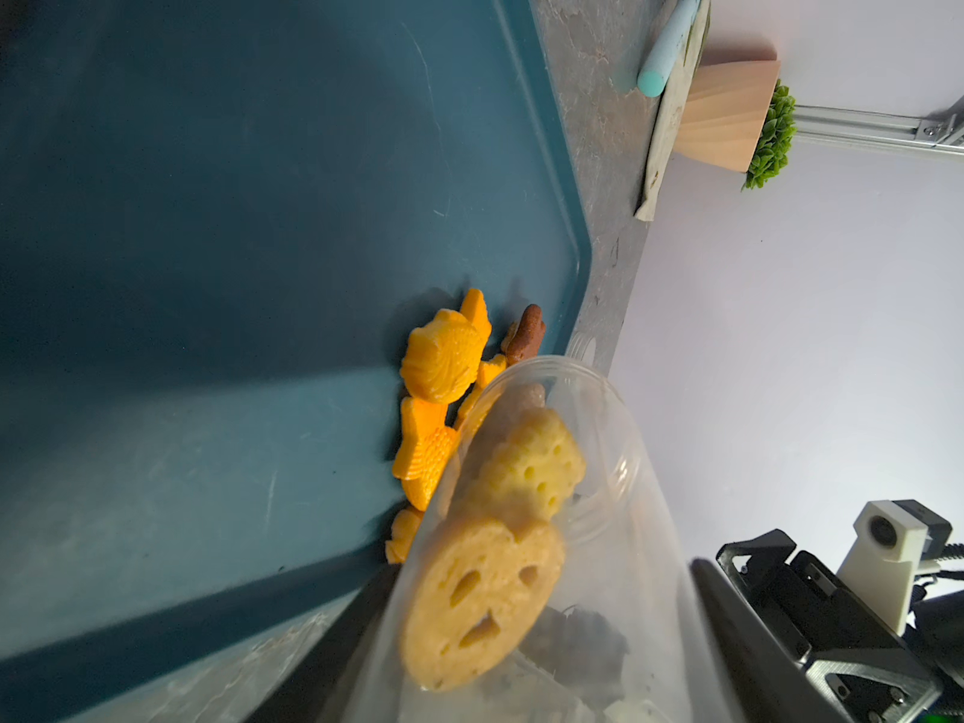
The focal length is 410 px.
Question: How does the arm need to move the fingertips, in the gripper frame, to reach the blue tray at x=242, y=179?
Answer: left by 6.4 centimeters, then up by 8.0 centimeters, then forward by 3.4 centimeters

